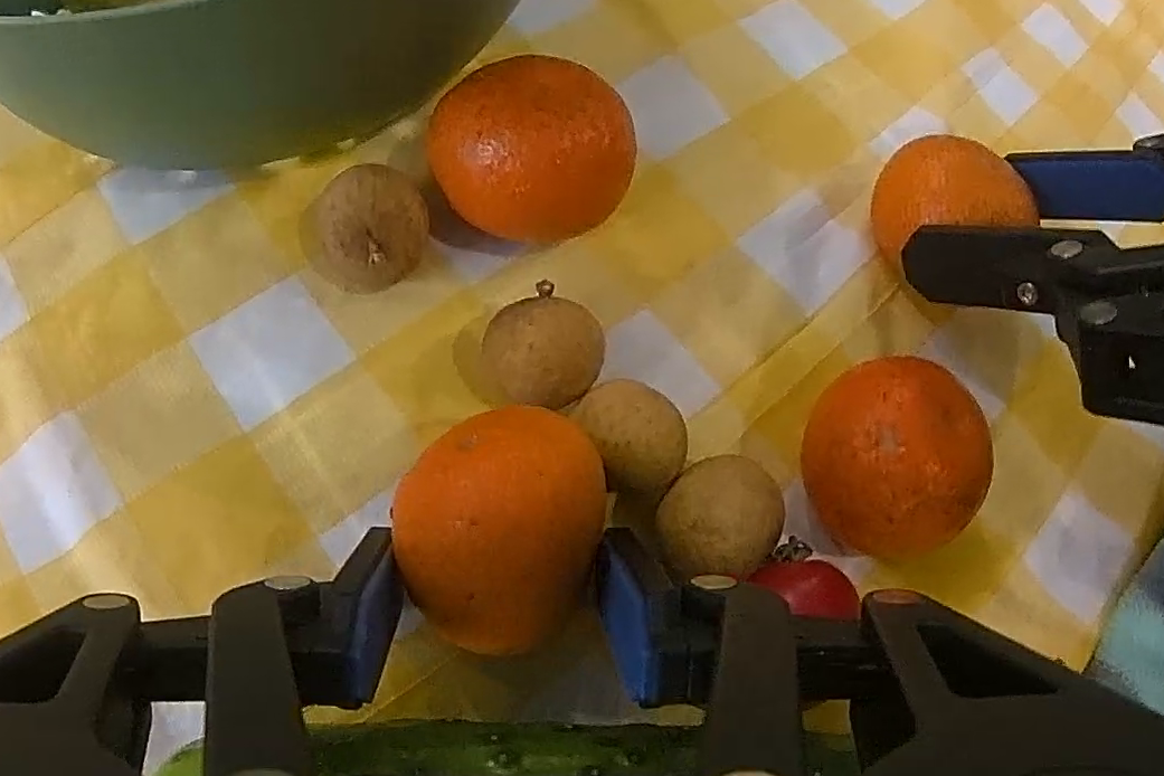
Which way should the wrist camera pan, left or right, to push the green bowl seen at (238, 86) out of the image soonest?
right

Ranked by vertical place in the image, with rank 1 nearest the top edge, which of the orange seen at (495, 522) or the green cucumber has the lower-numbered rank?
the orange

